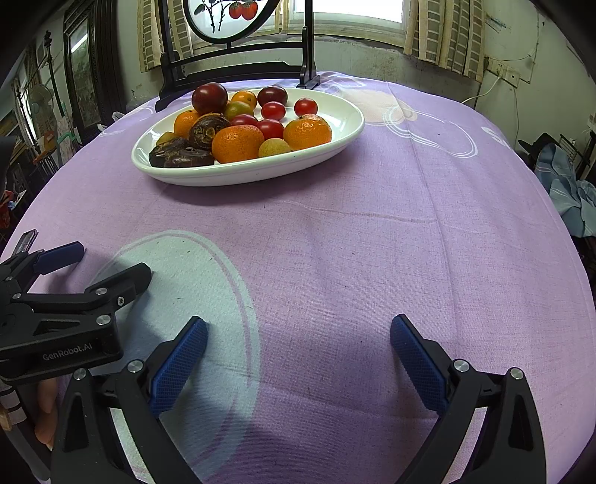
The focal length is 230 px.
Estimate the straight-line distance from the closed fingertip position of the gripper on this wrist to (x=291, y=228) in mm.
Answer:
59

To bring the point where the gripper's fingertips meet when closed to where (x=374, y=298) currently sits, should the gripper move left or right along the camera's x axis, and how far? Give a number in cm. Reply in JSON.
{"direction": "right", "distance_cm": 4.2}

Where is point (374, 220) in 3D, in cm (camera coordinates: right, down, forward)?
(5.4, -2.4, 15.9)

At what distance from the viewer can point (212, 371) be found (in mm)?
100

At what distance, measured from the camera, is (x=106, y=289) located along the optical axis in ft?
0.302

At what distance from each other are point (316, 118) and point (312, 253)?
128mm

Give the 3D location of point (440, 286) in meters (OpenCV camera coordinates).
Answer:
(0.089, 0.021, 0.124)

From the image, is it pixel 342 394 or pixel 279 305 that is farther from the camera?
pixel 279 305

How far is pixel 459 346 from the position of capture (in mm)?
100

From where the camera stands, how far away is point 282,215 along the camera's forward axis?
161 millimetres

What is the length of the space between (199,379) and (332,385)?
0.067 meters

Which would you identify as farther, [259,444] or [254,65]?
[254,65]

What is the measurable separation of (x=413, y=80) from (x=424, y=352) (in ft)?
3.680

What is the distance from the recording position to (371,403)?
0.089 m

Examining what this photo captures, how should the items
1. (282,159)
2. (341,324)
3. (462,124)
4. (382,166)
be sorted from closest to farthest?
(341,324), (282,159), (382,166), (462,124)

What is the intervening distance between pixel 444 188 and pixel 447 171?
1.40 inches

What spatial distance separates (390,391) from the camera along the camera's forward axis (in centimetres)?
9.2

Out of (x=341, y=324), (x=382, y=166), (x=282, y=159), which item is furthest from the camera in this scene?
(x=382, y=166)

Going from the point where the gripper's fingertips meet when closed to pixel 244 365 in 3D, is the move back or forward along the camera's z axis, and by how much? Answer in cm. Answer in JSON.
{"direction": "back", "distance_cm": 2.7}

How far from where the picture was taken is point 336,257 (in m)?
0.141

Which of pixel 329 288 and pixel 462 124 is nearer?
pixel 329 288

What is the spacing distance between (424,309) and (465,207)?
0.390ft

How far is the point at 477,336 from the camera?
0.331 feet

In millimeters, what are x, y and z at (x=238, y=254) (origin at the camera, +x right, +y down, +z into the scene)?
(-39, 0, 142)

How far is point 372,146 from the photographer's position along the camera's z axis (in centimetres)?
22.5

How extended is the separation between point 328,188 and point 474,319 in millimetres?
145

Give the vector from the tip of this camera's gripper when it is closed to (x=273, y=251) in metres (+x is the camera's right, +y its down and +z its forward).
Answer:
(-0.017, -0.038, 0.014)
